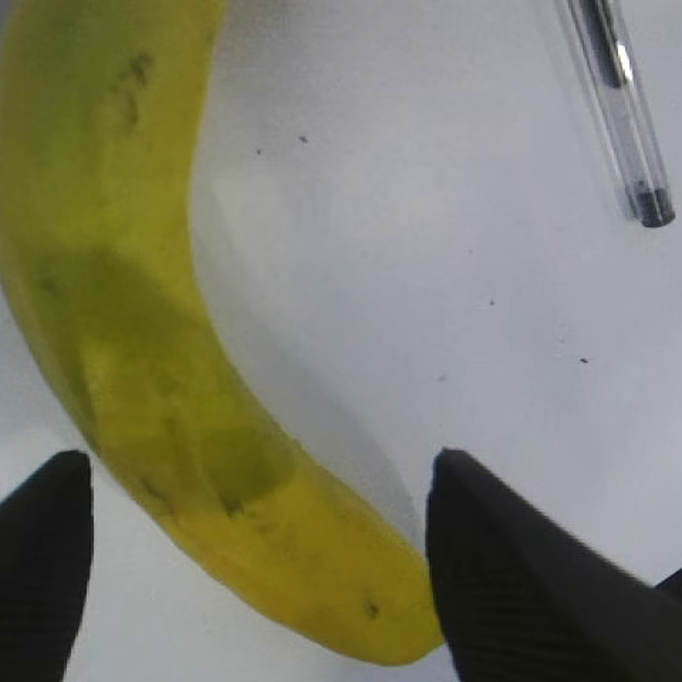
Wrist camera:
Input: how far sideways is the banana from the tool tip
Output: 0.025 m to the left
